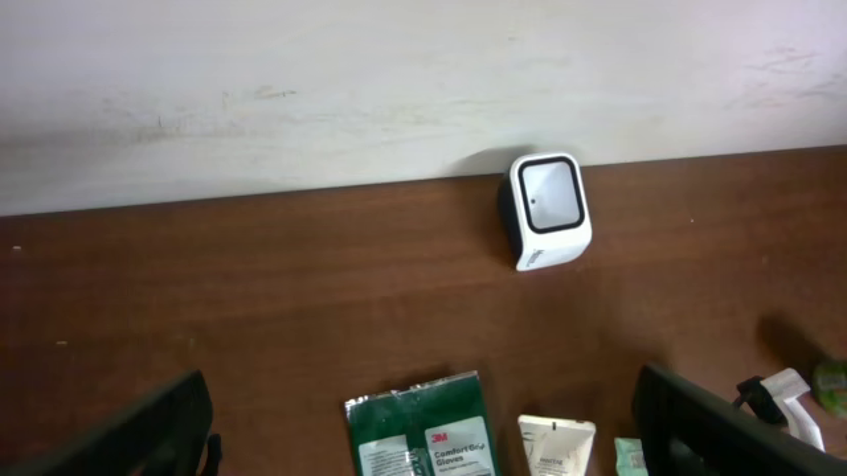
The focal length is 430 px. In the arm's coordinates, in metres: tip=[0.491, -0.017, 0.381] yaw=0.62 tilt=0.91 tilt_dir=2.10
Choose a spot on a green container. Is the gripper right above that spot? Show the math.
Green container: pixel (418, 427)
Going straight down, the gripper lands at: (378, 432)
Offset right in the image ≈ 0.040 m
Offset up in the image ≈ 0.005 m
Image right, in the arm's axes = (cos(yaw), sin(yaw)) = (cos(0.62), sin(0.62)) = (0.814, 0.581)
Image up, in the arm's axes = (-sin(yaw), cos(yaw)) = (-0.581, 0.814)
Move = offset right × image right + offset up × image up = 0.040 × (0.814, 0.581) + 0.005 × (-0.581, 0.814) = (0.030, 0.027) m
Target = tip + move = (0.491, -0.017) + (0.030, 0.027) = (0.521, 0.010) m
Length of the move = √(0.030² + 0.027²) = 0.040 m
Lined up (within 0.02 m)? 0.040 ≥ 0.02, so no
